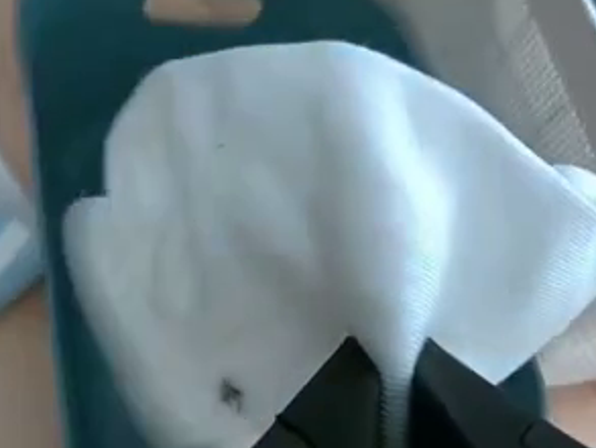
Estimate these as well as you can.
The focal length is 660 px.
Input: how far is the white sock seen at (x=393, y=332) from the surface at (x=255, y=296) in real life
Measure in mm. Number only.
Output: 35
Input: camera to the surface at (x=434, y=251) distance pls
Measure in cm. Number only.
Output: 11.1
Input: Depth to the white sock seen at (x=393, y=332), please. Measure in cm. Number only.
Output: 10.0
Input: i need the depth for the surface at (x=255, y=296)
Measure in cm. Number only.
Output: 12.7
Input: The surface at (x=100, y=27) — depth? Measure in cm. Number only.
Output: 33.9
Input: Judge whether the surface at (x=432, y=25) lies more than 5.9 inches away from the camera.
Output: Yes.
